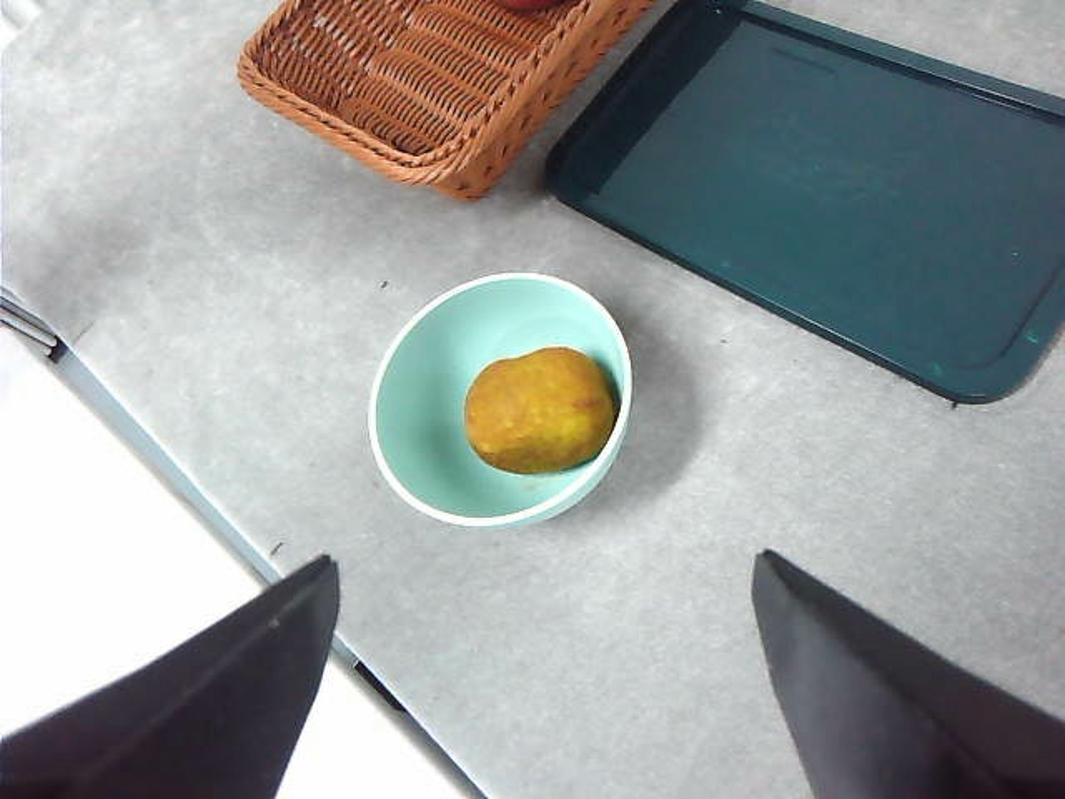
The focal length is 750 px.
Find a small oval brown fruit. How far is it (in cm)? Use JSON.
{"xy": [538, 410], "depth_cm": 32.8}
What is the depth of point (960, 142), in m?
0.37
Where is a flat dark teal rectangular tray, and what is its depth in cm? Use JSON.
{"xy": [832, 193], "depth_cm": 38.1}
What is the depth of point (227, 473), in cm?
41.5
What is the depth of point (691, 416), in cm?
35.8
